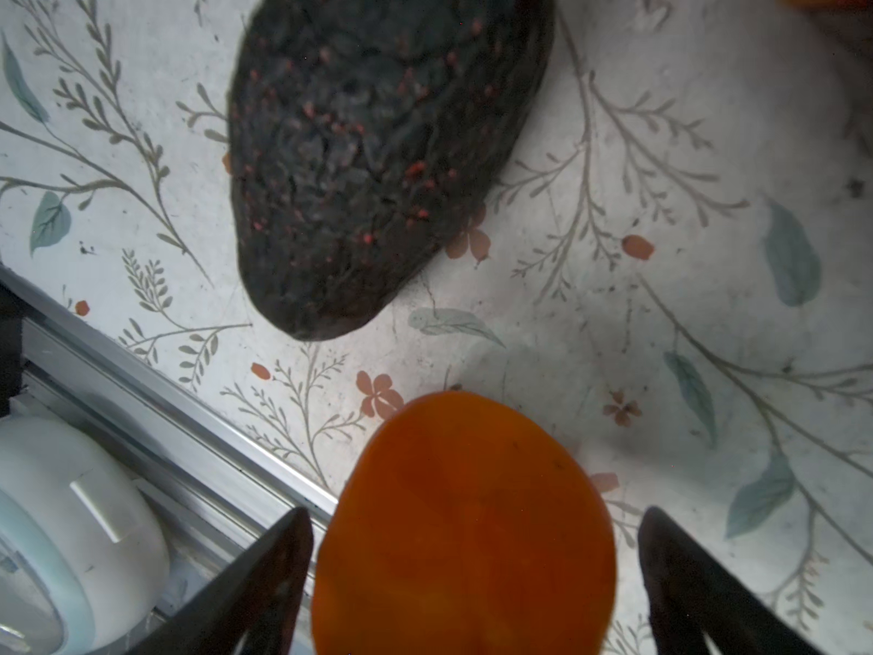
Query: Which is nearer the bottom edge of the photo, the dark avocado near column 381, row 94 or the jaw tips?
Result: The jaw tips.
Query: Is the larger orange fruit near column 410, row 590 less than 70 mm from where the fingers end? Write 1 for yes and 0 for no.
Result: 1
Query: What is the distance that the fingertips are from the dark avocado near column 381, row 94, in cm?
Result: 9.2 cm.
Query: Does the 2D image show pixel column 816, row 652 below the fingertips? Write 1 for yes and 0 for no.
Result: 1.
